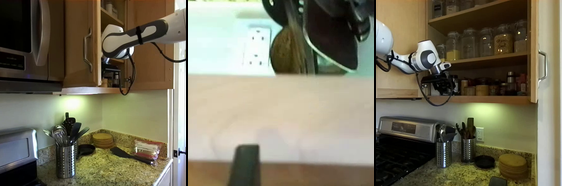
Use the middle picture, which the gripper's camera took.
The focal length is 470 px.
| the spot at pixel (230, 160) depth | 7 in |
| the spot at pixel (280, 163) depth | 7 in |
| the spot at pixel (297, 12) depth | 21 in |
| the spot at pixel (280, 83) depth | 8 in |
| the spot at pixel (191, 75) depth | 8 in |
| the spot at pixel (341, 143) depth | 7 in |
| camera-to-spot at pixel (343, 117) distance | 7 in |
